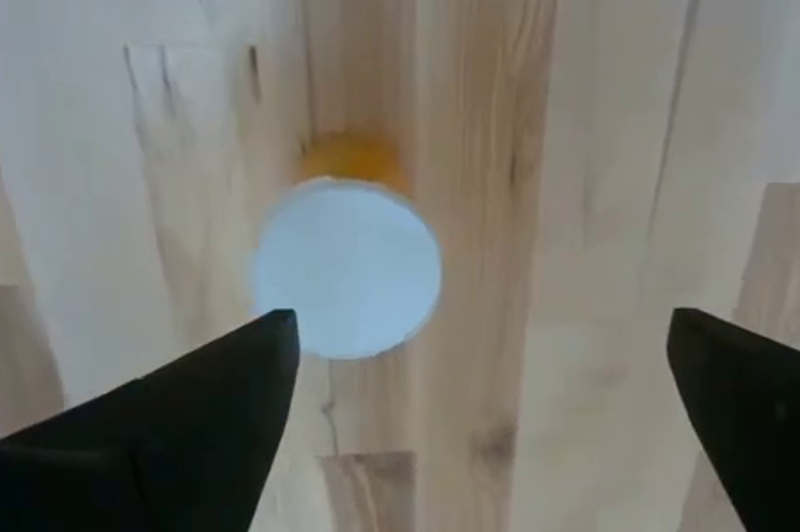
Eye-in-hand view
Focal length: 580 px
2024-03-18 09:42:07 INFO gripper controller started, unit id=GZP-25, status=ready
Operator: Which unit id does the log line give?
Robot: GZP-25
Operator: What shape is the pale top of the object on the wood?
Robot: It is round.
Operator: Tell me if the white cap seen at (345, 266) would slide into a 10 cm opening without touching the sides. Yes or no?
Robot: Yes
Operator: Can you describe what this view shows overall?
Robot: The camera looks down at a light wooden surface with visible grain and a few darker patches. A container with a pale top and some orange showing behind it sits left of centre. Two dark gripper fingers reach in from the lower left and lower right.
